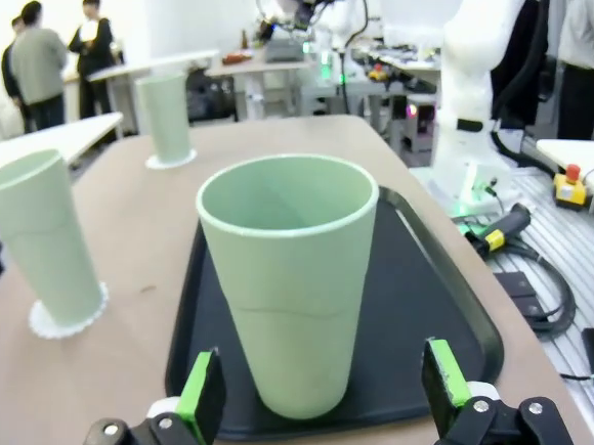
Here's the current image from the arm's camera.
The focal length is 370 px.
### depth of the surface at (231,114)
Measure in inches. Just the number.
112.6

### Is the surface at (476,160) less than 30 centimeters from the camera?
nope

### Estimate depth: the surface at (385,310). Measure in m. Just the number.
0.316

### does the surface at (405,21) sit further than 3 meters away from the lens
nope

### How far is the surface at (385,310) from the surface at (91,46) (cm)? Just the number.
336.3

